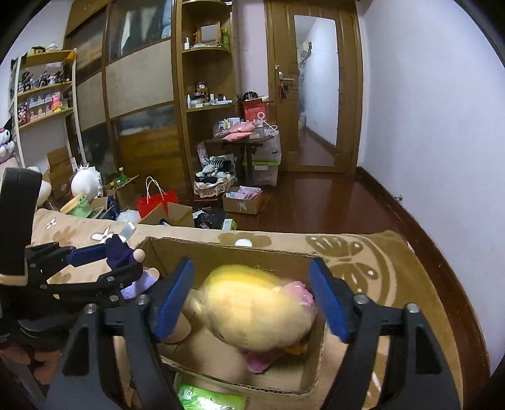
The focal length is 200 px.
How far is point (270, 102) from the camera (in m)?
1.558
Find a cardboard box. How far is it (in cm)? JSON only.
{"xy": [253, 207], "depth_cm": 124.2}
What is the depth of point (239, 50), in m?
1.292
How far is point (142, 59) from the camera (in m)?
0.901
